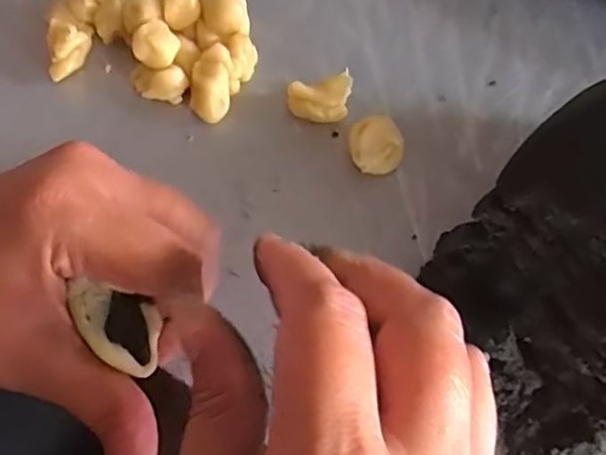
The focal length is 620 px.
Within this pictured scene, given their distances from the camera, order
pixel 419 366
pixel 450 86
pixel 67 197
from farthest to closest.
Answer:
pixel 450 86 → pixel 67 197 → pixel 419 366

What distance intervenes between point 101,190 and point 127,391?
70 mm

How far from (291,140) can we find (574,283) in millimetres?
152

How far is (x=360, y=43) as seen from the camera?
0.330 meters

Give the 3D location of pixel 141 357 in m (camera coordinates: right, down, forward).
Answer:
(-0.057, 0.046, 0.220)

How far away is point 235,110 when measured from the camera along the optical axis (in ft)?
1.020

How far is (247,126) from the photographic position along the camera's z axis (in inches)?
12.24

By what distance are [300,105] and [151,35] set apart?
0.078m

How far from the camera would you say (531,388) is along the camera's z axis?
0.248 meters

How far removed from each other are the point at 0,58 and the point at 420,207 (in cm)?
22.5

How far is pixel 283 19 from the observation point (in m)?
0.335

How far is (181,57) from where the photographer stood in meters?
0.303

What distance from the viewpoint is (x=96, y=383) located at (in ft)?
0.700

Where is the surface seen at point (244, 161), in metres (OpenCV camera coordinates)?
(-0.029, -0.033, 0.304)

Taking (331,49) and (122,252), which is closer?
(122,252)

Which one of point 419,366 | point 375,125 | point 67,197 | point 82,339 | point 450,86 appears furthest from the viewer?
point 450,86

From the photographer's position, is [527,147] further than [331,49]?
No

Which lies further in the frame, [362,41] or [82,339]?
[362,41]

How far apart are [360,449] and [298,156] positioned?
7.68 inches

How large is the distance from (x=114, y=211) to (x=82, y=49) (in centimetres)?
14.0

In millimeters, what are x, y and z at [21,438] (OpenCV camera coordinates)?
(-168, 126, 369)

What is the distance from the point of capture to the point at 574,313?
0.219 m

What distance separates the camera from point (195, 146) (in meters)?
0.304
